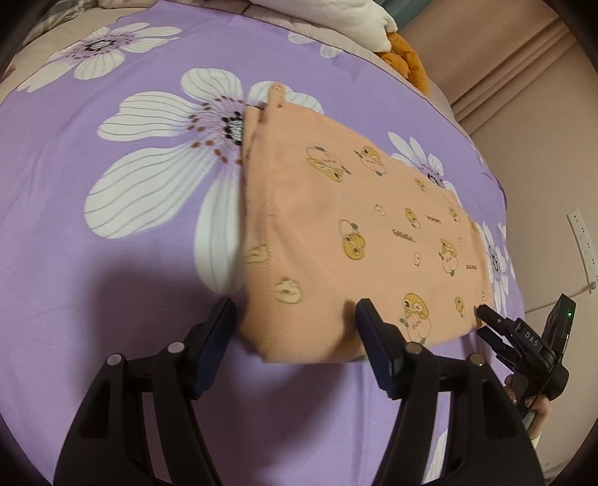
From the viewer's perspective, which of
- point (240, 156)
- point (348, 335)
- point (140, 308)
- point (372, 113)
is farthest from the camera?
point (372, 113)

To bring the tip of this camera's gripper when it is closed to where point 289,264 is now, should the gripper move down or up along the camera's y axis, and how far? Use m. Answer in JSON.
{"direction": "up", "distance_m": 0.025}

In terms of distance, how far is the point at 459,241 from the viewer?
25.4 cm

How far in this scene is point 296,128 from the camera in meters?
0.19

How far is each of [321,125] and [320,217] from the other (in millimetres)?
123

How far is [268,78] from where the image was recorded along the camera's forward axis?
231 mm

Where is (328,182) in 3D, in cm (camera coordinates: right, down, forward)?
(2.2, -4.8, 17.0)

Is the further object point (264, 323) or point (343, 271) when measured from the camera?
point (343, 271)

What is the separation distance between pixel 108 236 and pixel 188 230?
0.156ft

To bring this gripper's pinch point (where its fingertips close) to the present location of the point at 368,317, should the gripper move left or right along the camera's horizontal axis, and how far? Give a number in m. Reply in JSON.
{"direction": "right", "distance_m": 0.032}

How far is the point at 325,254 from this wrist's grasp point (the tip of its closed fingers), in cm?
3.3

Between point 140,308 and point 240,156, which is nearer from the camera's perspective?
point 140,308

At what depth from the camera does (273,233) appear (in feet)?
0.39

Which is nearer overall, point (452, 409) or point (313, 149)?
point (452, 409)

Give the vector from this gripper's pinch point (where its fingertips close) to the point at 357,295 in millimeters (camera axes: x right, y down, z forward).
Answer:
(35, -4, 3)

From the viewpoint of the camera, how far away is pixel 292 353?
10.0cm

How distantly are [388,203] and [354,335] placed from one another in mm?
134

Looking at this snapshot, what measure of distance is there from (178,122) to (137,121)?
3.4cm

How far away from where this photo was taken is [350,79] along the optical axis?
1.225 feet

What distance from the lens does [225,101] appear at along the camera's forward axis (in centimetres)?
17.5

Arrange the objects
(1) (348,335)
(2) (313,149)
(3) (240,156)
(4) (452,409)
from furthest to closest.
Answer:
1. (2) (313,149)
2. (3) (240,156)
3. (1) (348,335)
4. (4) (452,409)

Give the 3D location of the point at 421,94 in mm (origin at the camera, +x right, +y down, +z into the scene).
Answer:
(312, -386, 433)

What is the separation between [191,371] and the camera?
2.46 inches

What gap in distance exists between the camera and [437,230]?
23.7 centimetres

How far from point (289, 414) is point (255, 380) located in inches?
1.10

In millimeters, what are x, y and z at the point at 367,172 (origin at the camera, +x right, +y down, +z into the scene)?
(66, -71, 212)

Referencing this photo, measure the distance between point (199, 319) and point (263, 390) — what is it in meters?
0.05
